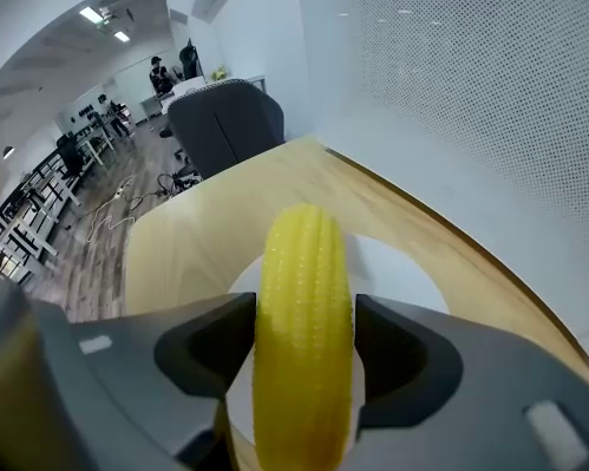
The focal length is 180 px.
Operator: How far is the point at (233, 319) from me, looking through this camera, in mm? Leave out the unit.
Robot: 74
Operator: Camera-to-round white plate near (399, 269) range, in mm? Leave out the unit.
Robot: 118
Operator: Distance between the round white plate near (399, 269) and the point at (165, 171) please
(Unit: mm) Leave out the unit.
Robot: 2433
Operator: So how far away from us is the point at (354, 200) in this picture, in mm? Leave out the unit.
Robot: 177
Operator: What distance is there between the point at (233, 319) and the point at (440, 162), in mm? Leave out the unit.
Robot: 163
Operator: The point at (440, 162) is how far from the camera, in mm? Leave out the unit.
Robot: 100
